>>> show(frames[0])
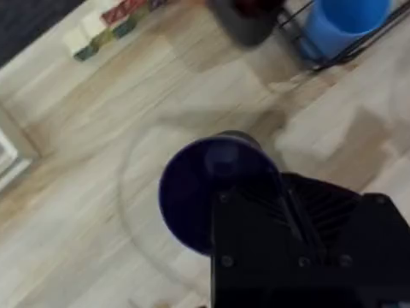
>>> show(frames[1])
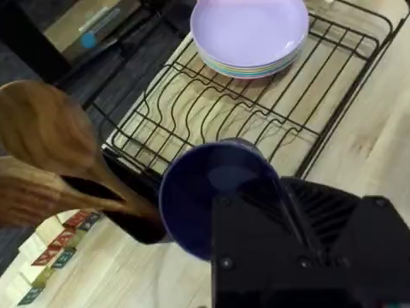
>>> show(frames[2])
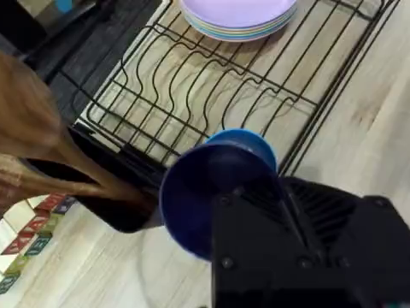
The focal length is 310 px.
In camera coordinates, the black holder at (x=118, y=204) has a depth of 12 inches.
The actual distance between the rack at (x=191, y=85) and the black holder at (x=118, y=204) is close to 8 inches.
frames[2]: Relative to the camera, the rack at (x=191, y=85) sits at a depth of 18 inches.
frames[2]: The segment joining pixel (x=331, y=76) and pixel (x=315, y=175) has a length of 6 inches.
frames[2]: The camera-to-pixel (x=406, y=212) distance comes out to 15 inches.
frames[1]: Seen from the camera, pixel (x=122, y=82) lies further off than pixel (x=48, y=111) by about 53 inches.
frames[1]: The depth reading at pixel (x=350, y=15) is 21 inches.
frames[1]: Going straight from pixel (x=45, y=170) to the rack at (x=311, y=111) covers 14 inches.
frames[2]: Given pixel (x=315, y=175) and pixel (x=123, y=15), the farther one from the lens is pixel (x=123, y=15).
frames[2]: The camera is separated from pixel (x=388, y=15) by 17 inches.
